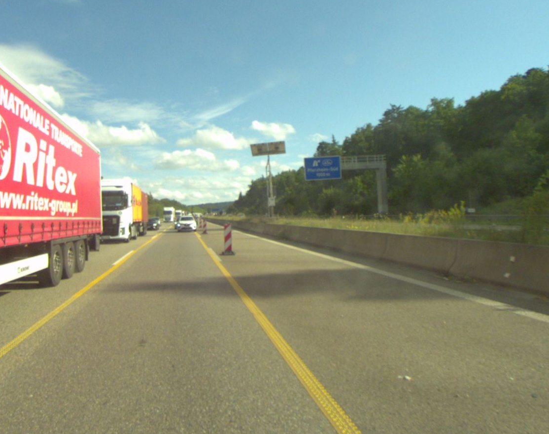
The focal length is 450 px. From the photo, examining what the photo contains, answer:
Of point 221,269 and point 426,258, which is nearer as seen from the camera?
point 426,258

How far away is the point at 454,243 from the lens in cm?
1143

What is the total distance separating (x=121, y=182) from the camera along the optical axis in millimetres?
26570

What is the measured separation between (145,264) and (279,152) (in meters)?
24.3

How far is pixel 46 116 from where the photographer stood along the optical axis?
8662 mm

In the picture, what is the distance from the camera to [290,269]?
13.3 metres

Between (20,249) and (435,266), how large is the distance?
9.53 metres

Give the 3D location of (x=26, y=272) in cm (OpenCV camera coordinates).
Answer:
(-456, 103, 744)

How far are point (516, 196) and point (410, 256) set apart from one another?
44306 millimetres

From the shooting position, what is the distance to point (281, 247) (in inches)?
822

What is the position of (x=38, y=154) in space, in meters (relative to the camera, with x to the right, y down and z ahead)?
(-4.68, -1.24, 8.08)

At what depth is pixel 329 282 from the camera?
35.6 feet

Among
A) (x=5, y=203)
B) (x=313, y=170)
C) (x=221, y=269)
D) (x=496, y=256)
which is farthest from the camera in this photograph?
(x=313, y=170)

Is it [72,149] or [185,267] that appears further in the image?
[185,267]

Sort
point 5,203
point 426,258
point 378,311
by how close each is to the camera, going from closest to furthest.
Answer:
point 5,203, point 378,311, point 426,258

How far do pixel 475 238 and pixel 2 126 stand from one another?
9.94 metres

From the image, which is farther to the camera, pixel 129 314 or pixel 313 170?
pixel 313 170

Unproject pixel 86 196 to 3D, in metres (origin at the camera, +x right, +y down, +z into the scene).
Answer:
(-5.58, -0.60, 12.38)

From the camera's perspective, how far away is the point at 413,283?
10.7 meters

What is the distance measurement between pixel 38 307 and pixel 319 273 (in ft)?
23.4

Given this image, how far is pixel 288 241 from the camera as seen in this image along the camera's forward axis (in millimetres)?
24820

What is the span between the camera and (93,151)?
537 inches

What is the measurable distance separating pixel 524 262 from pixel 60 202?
30.8ft
